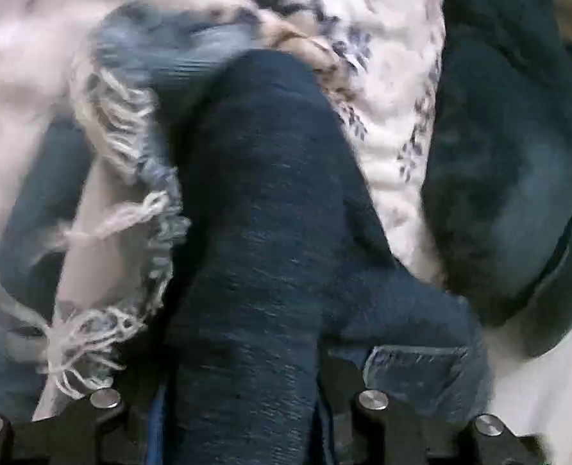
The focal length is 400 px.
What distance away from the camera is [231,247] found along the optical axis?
89 millimetres

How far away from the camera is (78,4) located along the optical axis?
0.483 feet

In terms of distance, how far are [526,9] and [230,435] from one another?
790 millimetres

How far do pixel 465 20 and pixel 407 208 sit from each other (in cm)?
33.9

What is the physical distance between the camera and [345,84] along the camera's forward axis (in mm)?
349

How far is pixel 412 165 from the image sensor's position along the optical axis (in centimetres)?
50.5

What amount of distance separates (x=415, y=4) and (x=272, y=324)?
0.533m

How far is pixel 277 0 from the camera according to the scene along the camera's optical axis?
260 millimetres

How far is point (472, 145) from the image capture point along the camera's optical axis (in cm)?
50.8

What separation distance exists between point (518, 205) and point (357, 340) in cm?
47.7

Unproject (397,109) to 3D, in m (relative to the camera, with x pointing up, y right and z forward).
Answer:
(0.146, 0.138, 0.449)

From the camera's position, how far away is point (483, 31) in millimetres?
522

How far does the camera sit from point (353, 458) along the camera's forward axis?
0.235 ft

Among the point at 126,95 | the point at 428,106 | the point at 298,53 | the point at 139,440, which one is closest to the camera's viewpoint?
the point at 139,440

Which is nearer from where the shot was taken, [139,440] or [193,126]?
[139,440]

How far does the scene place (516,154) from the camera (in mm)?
504

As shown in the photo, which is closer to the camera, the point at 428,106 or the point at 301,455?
the point at 301,455

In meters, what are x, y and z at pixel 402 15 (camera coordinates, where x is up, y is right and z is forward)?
(0.269, 0.155, 0.429)

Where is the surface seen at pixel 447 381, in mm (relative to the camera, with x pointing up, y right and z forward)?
(-95, 106, 226)

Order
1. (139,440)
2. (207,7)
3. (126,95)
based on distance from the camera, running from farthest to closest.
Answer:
(207,7)
(126,95)
(139,440)

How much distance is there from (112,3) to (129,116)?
12.4 cm

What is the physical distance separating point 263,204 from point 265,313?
0.083ft

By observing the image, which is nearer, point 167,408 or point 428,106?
point 167,408
